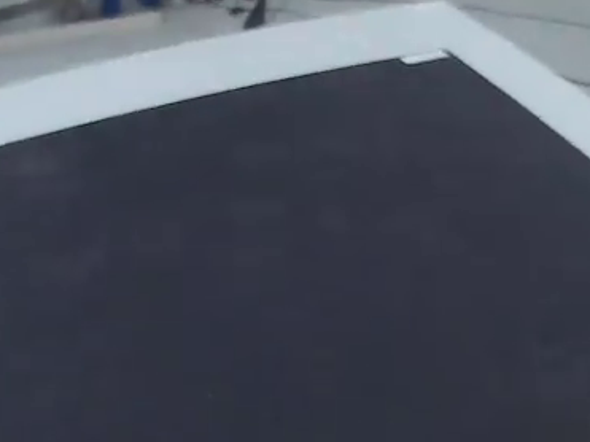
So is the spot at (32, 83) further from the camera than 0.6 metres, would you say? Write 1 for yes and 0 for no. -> 1
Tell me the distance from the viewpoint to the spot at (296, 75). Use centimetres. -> The camera is 99.9 centimetres from the spot at (296, 75).
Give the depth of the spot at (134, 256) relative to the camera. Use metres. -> The spot at (134, 256) sits about 0.719 metres away.
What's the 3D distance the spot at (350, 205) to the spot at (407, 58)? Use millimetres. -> Best guess: 336 millimetres.
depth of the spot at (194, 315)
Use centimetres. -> Close to 66.1 centimetres.
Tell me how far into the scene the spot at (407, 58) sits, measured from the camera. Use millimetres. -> About 1049 millimetres.
